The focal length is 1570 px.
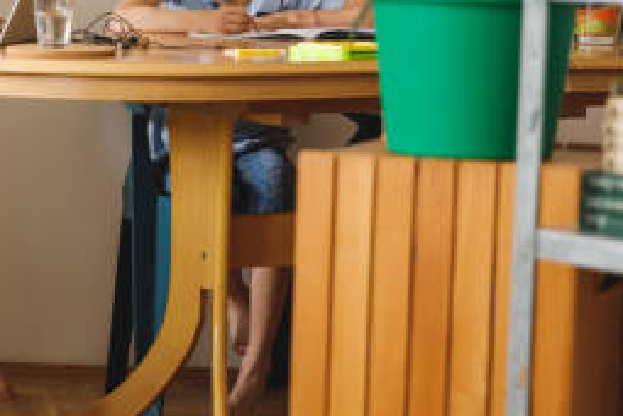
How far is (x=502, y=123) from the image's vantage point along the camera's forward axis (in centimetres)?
178

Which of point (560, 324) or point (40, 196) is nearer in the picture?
point (560, 324)

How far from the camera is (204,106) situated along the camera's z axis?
2.80 m

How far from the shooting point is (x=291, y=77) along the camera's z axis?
2.59 meters

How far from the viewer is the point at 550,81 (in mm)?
1773

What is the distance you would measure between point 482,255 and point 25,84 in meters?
1.05

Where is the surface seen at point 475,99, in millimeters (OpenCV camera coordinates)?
(183, -122, 1772)

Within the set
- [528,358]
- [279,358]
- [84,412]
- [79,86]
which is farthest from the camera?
[279,358]

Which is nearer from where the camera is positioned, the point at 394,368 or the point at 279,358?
the point at 394,368

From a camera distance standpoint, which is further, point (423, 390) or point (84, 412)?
point (84, 412)

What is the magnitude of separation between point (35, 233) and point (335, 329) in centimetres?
208

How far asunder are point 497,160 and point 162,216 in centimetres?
161

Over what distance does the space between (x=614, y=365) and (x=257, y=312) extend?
1.48 metres

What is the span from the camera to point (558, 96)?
1.81m

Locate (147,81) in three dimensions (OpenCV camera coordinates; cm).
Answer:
(-26, -20, 253)

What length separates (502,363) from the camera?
5.80ft

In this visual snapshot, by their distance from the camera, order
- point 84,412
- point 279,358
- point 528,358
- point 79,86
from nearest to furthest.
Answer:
point 528,358, point 79,86, point 84,412, point 279,358

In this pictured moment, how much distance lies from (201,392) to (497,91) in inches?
78.3

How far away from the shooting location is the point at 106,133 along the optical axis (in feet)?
12.3

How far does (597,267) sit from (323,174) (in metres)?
0.35

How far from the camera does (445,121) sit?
5.86 ft

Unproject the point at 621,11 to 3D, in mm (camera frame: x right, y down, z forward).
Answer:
(641, -408, 3287)

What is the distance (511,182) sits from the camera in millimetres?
1756
